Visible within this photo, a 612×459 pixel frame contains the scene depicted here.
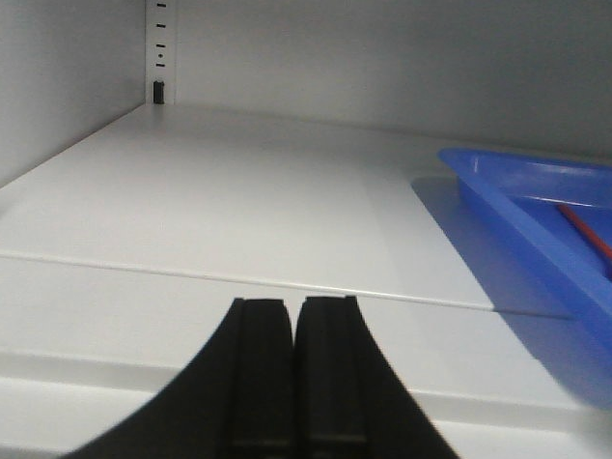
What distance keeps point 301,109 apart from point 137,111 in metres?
0.175

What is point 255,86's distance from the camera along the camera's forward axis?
51.6cm

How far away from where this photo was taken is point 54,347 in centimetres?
15.4

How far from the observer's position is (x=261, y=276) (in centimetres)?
21.2

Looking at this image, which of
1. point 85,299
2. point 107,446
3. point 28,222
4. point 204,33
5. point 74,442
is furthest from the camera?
point 204,33

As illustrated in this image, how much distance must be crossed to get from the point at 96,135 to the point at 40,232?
0.568 feet

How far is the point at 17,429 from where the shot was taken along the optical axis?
129mm

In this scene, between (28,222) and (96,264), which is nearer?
(96,264)

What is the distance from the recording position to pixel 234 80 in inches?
20.18

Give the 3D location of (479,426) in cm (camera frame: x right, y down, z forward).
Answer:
(5.4, 6.2, 15.5)

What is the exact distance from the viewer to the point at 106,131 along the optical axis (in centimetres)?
38.3

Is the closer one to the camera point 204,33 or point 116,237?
point 116,237

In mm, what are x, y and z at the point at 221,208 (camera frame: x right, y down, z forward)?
(-49, -12, 276)

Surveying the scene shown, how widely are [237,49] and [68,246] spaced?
35.2cm

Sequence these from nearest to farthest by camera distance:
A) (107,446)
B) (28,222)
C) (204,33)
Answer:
(107,446)
(28,222)
(204,33)

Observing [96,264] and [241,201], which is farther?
[241,201]

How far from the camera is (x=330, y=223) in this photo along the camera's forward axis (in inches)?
10.90

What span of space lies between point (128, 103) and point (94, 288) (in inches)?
12.60

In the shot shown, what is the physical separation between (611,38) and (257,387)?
0.586 m

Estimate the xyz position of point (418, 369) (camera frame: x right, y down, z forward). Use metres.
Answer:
(0.039, 0.049, 0.171)

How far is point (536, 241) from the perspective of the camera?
0.208m

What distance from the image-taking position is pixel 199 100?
51.9cm

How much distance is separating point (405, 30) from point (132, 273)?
41.6 cm
